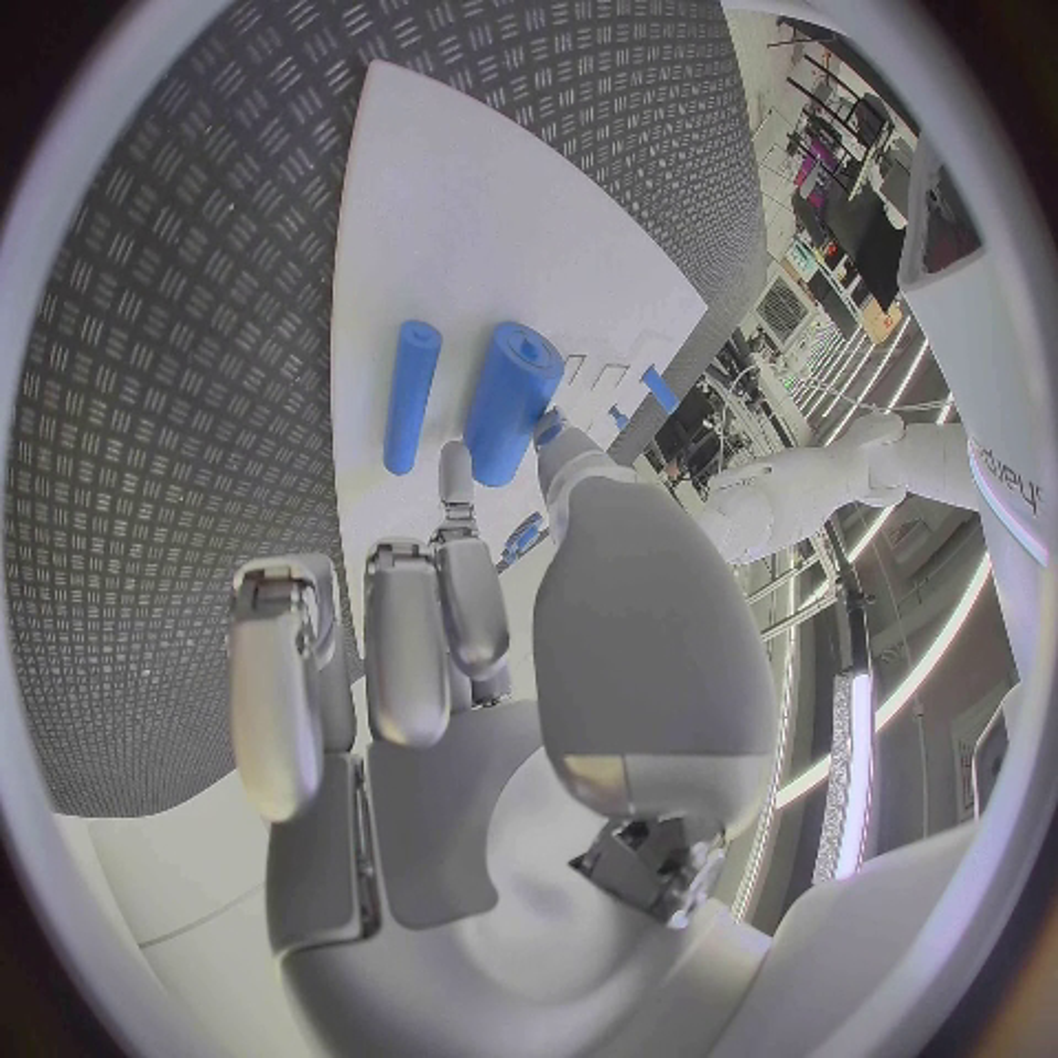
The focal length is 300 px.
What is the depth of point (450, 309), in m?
0.098
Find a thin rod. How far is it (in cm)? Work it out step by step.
Position in the image: (411, 397)
Endpoints: (400, 475), (421, 322)
Span in the image = √((421 - 400)² + (475 - 322)²) = 154 px
Real span ≈ 4.9 cm
Distance = focal length · real span / span in the image = 300 · 4.9 / 154 = 9.5 cm
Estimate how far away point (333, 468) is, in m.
0.114
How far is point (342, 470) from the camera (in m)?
0.117
